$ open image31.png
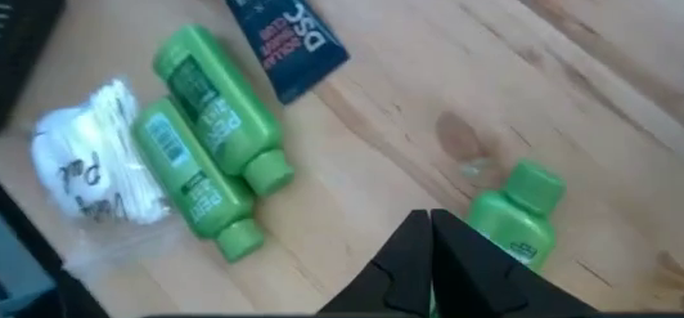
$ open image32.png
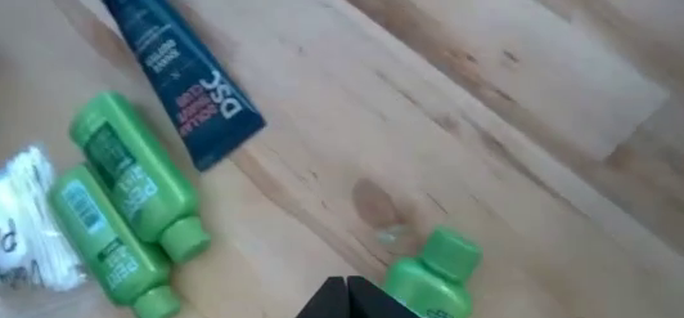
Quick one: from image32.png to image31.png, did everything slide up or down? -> Up.
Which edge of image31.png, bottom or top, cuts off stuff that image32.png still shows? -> Top.
